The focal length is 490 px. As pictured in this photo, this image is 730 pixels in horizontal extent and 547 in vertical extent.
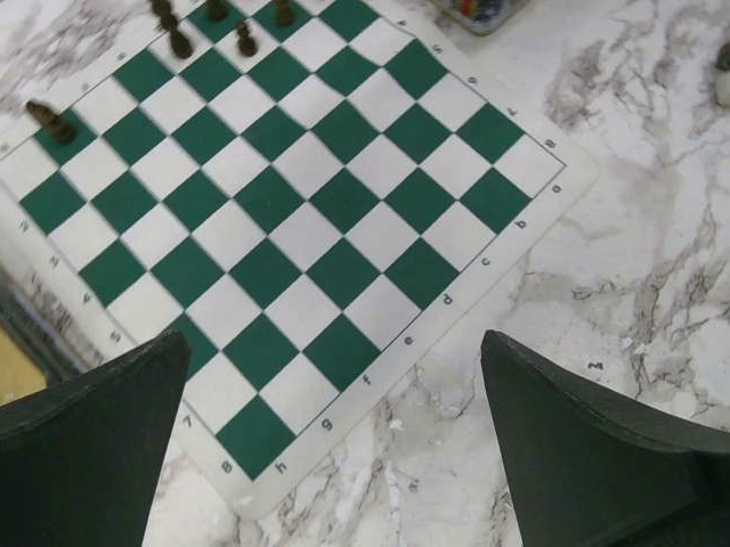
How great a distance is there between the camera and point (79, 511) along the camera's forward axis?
8.8 cm

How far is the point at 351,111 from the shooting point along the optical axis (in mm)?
364

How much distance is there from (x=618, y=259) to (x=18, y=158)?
43.3 cm

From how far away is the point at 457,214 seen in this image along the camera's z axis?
342 millimetres

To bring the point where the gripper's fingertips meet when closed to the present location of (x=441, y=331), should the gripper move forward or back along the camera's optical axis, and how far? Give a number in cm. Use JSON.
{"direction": "forward", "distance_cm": 17.1}

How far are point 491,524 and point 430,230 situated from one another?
187mm

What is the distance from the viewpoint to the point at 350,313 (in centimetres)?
32.4

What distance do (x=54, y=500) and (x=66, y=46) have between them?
1.369 ft

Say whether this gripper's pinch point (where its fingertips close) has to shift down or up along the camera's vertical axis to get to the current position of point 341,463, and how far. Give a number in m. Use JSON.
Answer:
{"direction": "down", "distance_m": 0.095}

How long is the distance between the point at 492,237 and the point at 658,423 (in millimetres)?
265

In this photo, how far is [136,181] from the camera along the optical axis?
351 mm

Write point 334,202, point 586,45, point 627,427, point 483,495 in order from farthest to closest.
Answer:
point 586,45, point 334,202, point 483,495, point 627,427

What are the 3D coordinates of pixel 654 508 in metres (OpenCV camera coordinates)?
(0.038, 0.031, 0.065)

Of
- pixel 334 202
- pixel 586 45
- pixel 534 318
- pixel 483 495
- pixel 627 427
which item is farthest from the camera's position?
pixel 586 45

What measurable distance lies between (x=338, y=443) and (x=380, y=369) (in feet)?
0.17

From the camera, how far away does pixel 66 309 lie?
32.6cm

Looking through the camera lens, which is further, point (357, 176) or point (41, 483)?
point (357, 176)

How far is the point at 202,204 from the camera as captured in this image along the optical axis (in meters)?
0.34

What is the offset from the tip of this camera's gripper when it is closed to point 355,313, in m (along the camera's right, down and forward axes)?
(0.003, 0.006, 0.175)

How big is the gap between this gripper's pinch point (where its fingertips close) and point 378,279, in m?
0.18

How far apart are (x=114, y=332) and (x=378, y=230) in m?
0.19

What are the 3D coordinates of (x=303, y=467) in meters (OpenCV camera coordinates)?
(-0.037, 0.118, 0.298)

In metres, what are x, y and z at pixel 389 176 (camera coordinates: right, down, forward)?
(0.017, -0.069, 0.350)

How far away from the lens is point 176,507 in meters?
0.29

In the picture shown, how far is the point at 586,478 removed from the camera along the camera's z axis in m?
0.08

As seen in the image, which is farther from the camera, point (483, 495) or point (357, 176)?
point (357, 176)
